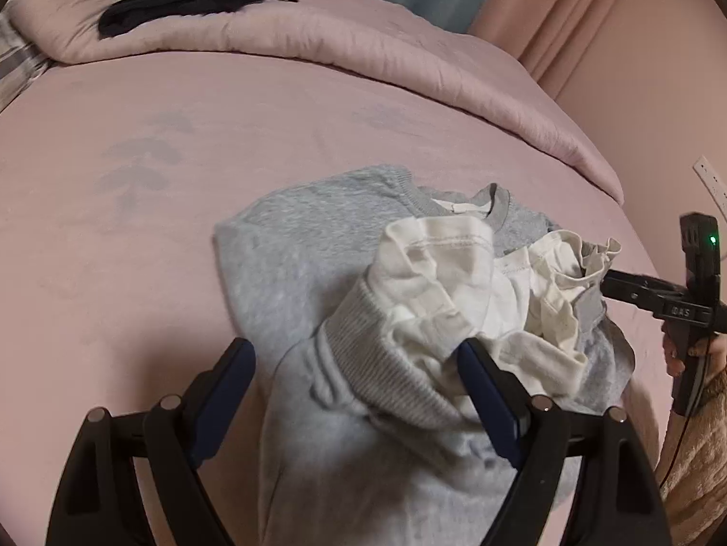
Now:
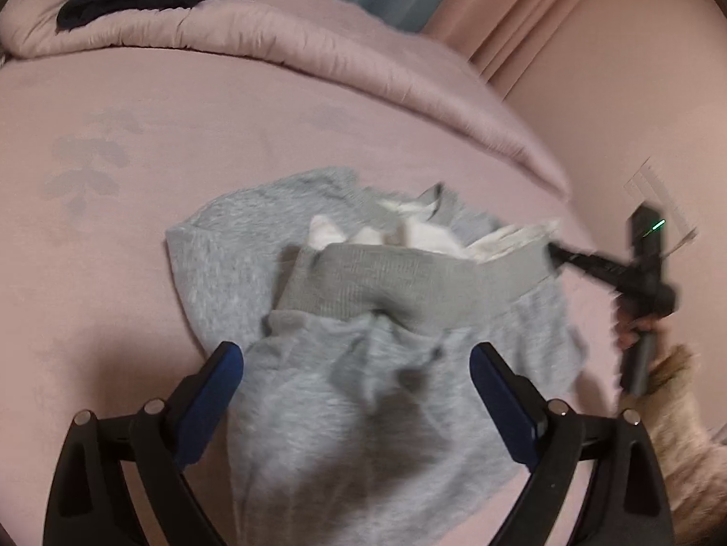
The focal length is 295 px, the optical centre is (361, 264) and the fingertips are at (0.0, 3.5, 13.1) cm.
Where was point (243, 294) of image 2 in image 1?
[289, 289]
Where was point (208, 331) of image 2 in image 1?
[251, 324]
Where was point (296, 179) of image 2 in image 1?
[348, 177]
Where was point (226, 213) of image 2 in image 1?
[277, 209]
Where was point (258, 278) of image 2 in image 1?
[305, 274]
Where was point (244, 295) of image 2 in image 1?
[290, 290]
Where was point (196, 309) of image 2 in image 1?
[240, 303]
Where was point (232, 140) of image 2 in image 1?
[285, 139]
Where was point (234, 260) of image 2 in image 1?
[281, 255]
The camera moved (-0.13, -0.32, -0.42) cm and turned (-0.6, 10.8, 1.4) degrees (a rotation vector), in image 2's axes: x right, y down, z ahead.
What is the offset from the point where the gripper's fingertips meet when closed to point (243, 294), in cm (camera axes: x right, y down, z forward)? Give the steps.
In image 1: (289, 289)
Lens distortion: too large to triangulate
Depth by eye ≈ 16.0 cm
Right of the camera ≈ -6.8 cm
Down from the camera ≈ 1.7 cm
Offset = (right, down, depth) - fingertips = (-6.8, 1.7, 16.0) - (0.0, 3.5, 13.1) = (-6.8, -1.8, 2.9) cm
Between the fingers? no
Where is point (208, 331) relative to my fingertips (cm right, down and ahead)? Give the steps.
In image 1: (251, 324)
Lens distortion: too large to triangulate
Depth by eye ≈ 13.8 cm
Right of the camera ≈ -8.1 cm
Down from the camera ≈ 3.5 cm
Offset = (right, down, depth) - fingertips = (-8.1, 3.5, 13.8) - (0.0, 3.5, 13.1) = (-8.1, 0.0, 0.7) cm
Between the fingers? no
